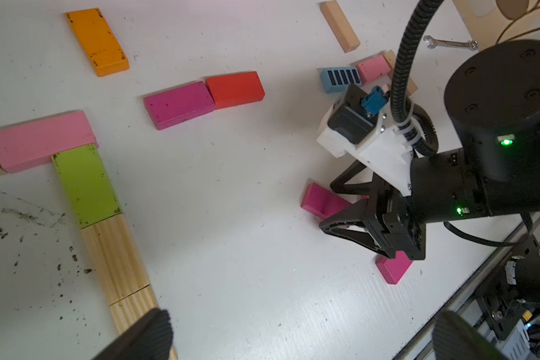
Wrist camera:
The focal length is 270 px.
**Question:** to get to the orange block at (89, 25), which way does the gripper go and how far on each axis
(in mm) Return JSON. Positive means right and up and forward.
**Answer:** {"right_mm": -198, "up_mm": 86, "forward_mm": 218}

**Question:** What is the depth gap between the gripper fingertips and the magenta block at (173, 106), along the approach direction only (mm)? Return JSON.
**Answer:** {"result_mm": 201}

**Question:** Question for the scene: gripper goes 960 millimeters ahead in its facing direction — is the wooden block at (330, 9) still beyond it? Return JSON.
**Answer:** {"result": false}

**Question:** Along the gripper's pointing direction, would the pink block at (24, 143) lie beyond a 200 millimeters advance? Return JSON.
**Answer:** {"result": false}

